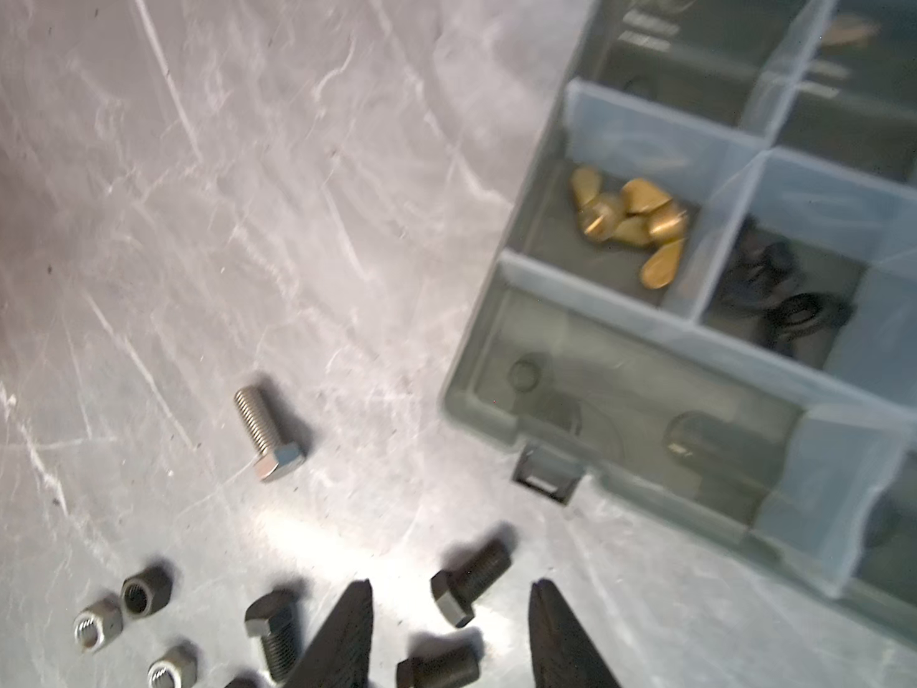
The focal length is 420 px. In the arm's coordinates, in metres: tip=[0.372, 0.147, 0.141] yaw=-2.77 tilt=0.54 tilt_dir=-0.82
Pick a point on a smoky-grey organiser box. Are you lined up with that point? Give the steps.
Smoky-grey organiser box: at (481, 389)
Where the gripper would land: (498, 475)
Error right in the image ≈ -0.009 m
Error up in the image ≈ 0.042 m
Image right, in the arm's axes = (cos(yaw), sin(yaw)) = (cos(-2.77), sin(-2.77)) = (-0.932, -0.363)
Image up, in the arm's axes = (-sin(yaw), cos(yaw)) = (0.363, -0.932)
Move = error right × image right + error up × image up = -0.009 × (-0.932, -0.363) + 0.042 × (0.363, -0.932) = (0.024, -0.036) m
Target = tip + move = (0.372, 0.147) + (0.024, -0.036) = (0.396, 0.111) m
Length of the move = √(0.024² + (-0.036)²) = 0.043 m
Lined up (within 0.02 m)? 0.043 ≥ 0.02, so no
